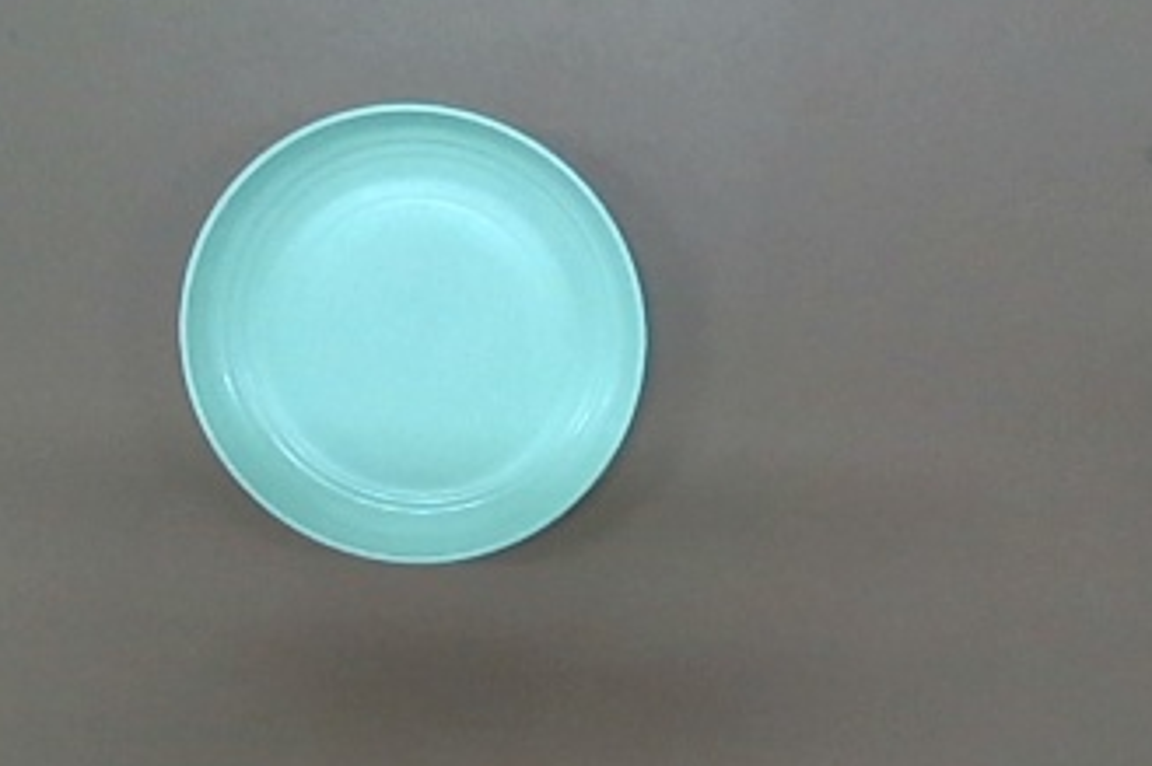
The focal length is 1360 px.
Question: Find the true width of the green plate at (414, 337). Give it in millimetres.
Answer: 200 millimetres.

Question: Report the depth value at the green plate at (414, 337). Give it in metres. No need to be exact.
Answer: 0.60 metres.

